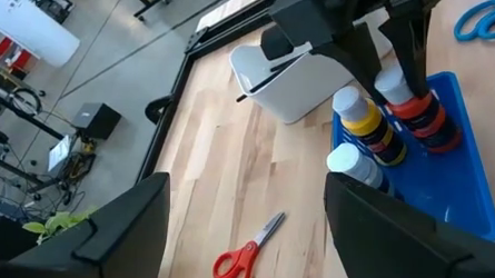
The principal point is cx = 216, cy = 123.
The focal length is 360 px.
1. With x right, y up, z forward as the camera axes, give the position of the red scissors relative to the gripper's fingertips in millimetres.
[19, -135, 306]
